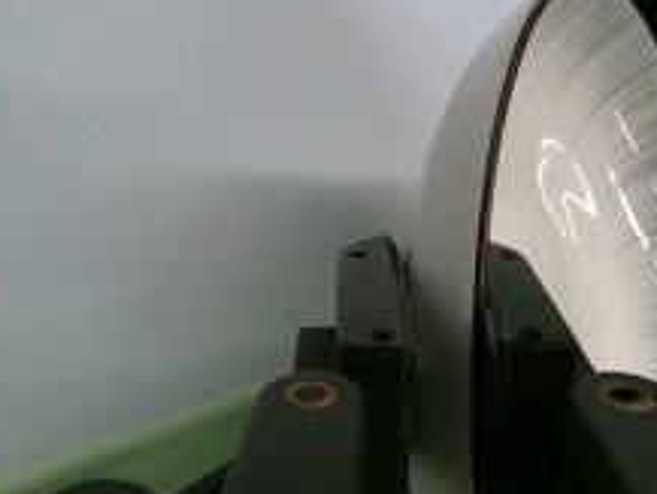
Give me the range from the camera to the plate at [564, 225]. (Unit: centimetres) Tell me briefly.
From the viewpoint of this photo, the plate at [564, 225] is 18.6 cm away.
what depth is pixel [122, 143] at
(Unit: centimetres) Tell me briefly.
From where the picture was taken, pixel [122, 143] is about 14.3 cm away.
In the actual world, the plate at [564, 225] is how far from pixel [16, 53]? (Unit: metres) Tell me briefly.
The Euclidean distance from the plate at [564, 225] to pixel [16, 53] measures 0.143 m.
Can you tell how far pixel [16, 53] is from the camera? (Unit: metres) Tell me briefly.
Measured from the camera, pixel [16, 53] is 0.130 m away.
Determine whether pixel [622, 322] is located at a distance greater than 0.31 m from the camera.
no
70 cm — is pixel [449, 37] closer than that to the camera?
yes
